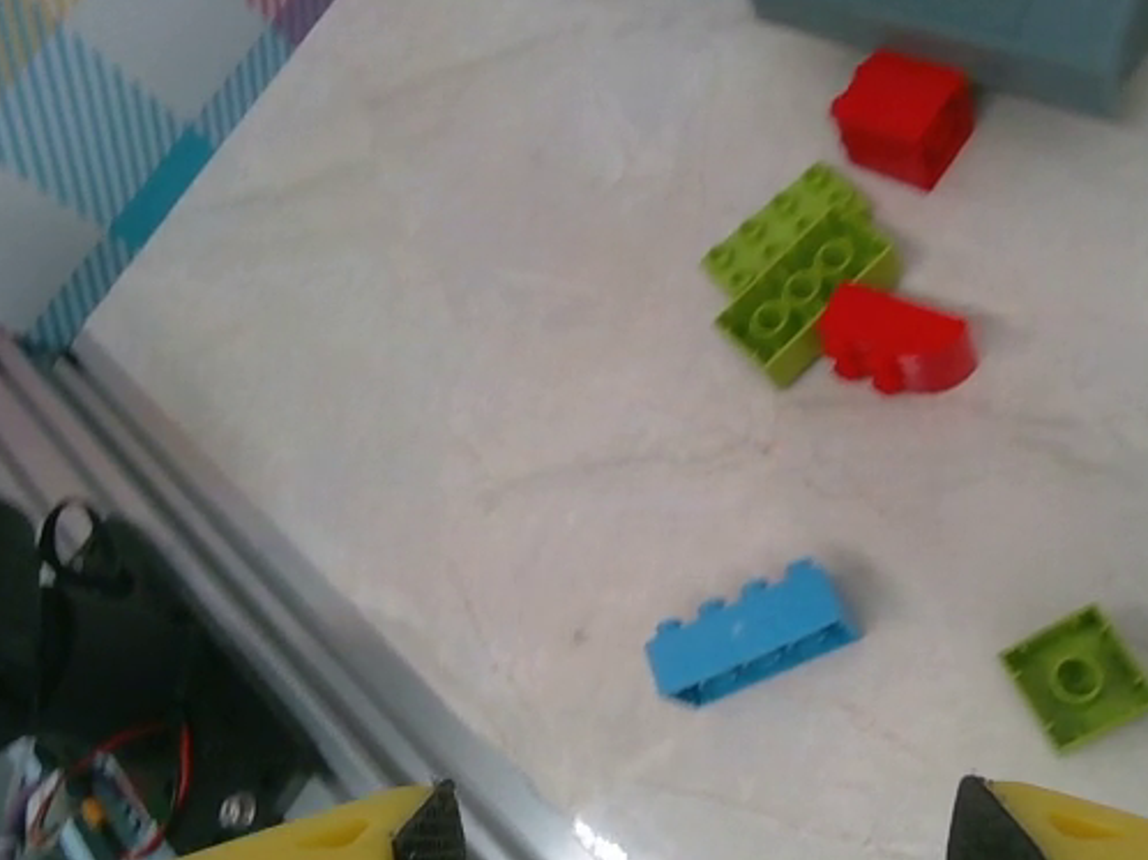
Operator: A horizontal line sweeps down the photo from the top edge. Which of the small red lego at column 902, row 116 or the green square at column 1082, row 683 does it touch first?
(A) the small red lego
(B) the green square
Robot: (A)
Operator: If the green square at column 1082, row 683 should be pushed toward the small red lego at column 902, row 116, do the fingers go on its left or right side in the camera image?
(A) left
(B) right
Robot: (B)
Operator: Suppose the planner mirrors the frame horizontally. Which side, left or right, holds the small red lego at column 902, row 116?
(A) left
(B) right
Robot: (A)
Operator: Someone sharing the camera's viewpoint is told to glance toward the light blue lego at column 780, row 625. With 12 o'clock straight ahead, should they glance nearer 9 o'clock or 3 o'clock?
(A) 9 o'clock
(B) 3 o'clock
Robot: (B)
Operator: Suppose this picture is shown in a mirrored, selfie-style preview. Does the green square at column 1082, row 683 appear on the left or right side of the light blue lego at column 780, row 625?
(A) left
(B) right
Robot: (A)
